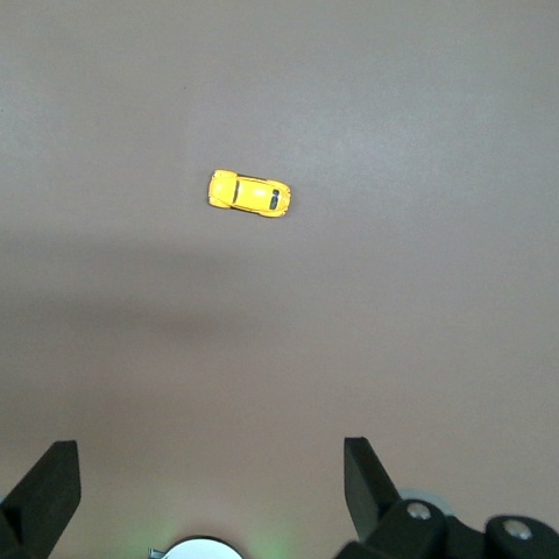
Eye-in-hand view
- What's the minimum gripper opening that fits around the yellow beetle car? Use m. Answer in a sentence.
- I'd put it at 0.040m.
